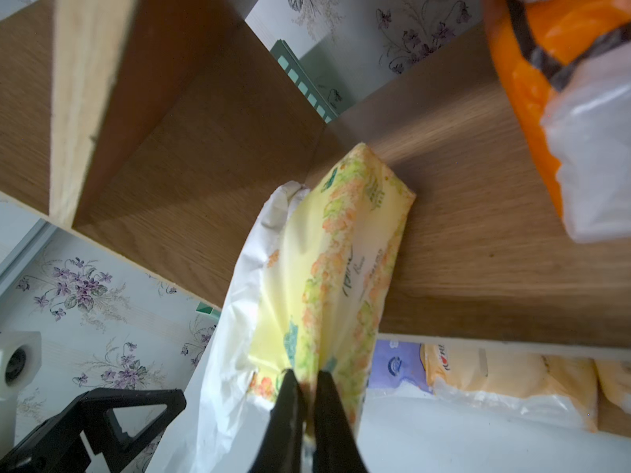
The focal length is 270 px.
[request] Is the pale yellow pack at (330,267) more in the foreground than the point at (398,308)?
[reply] Yes.
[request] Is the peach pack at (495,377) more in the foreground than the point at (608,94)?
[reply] No.
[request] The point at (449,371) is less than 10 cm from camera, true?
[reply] No.
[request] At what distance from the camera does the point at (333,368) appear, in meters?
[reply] Roughly 0.091 m.
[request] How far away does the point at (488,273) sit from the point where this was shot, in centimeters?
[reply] Roughly 12.0 cm.
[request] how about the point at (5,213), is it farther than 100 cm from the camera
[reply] No.
